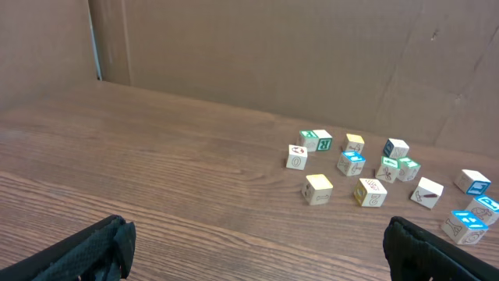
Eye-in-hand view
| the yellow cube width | 4.2 centimeters. |
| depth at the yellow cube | 34.7 centimeters. |
